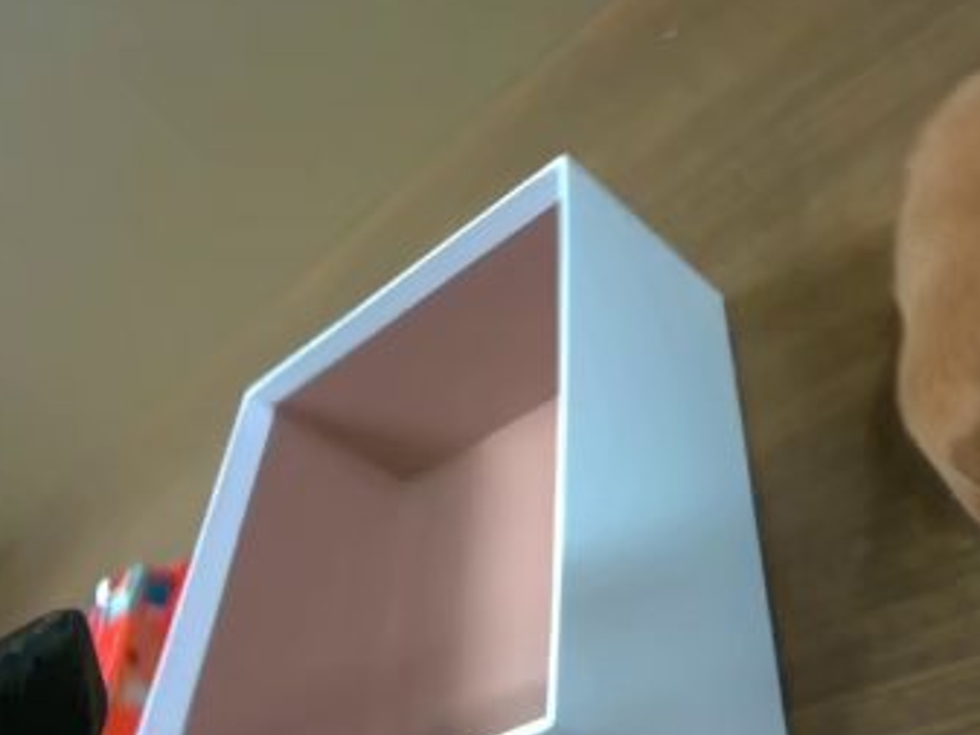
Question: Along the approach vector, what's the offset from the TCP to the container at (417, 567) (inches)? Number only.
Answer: 9.8

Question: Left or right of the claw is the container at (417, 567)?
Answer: left

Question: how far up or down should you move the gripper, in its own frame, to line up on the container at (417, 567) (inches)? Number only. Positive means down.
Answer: 7.7

